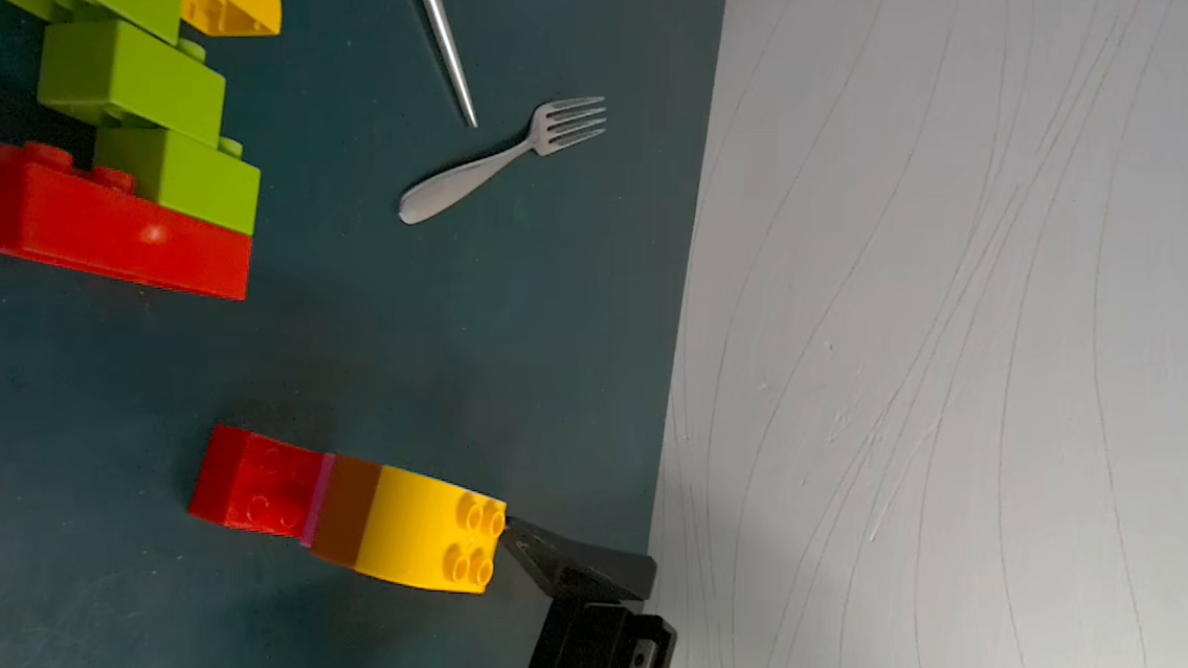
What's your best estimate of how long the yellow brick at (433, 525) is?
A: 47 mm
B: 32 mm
A
